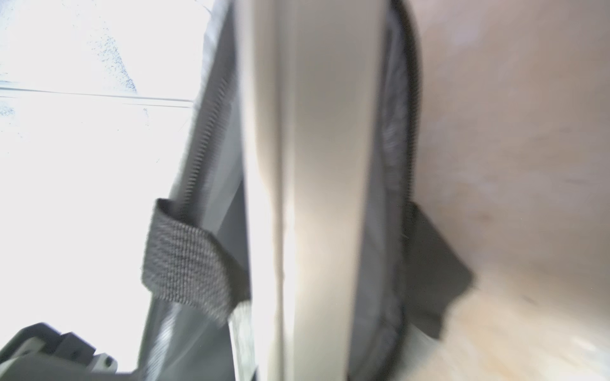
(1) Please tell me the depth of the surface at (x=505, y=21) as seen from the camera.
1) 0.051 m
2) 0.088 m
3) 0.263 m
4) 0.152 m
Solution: 2)
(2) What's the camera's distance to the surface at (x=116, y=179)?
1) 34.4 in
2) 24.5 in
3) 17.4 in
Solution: 2)
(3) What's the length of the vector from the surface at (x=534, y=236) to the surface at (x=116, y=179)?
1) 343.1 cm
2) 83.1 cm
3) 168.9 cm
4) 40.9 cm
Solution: 2)
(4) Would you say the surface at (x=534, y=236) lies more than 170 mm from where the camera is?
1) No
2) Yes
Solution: 1)
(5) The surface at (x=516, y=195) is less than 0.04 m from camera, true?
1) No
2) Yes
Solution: 1)
